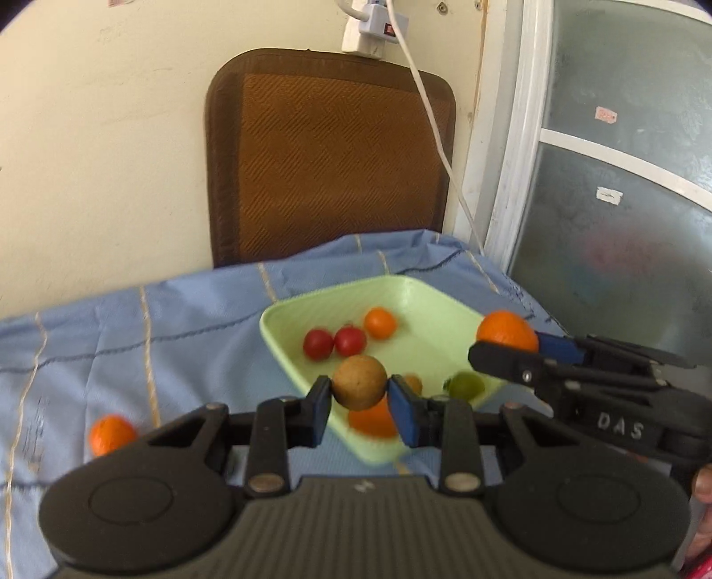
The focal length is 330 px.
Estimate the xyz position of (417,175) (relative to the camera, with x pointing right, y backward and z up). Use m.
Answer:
(0.083, -0.487, 0.205)

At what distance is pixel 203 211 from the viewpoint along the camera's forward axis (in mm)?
362

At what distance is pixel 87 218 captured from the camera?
10.93 inches

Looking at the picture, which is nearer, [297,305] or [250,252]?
[297,305]

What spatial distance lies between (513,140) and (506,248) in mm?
192

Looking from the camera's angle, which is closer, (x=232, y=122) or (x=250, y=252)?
(x=232, y=122)

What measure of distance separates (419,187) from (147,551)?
0.537 meters

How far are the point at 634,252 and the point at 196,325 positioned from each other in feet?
1.881

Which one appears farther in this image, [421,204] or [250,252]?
[421,204]

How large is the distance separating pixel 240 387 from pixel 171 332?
0.434 feet

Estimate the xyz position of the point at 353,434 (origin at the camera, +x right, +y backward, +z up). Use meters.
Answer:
(-0.006, -0.169, -0.069)

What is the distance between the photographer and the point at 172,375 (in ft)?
0.834

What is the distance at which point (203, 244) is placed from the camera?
38.2 cm

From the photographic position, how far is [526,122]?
16.68 inches

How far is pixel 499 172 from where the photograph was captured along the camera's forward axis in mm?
528

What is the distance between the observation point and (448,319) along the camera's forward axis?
317mm

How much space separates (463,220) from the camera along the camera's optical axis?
0.588 meters

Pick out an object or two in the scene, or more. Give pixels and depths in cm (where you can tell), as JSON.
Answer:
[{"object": "pale green basket", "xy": [418, 299], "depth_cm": 34.1}, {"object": "blue cloth", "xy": [178, 321], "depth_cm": 33.8}, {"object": "white cable", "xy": [431, 116]}, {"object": "small brown fruit", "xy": [359, 382], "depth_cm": 14.0}, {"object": "small orange tomato", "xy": [379, 323], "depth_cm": 32.4}, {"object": "green tomato", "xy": [466, 385], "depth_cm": 24.6}]
